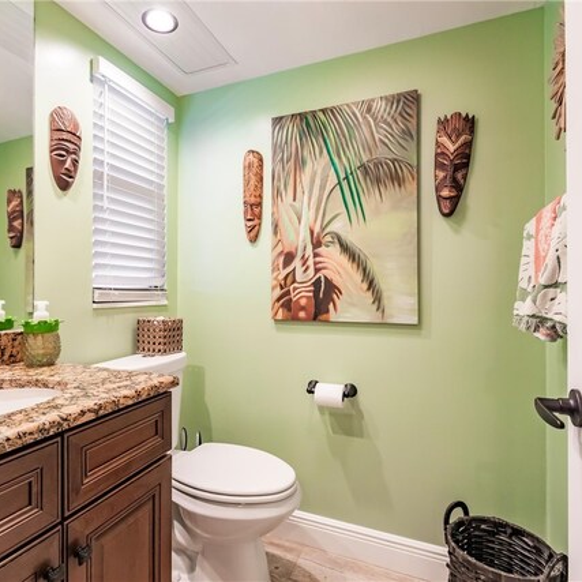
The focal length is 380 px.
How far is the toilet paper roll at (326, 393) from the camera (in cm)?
170.8
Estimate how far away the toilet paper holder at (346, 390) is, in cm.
172.3
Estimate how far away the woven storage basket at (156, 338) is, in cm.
181.8
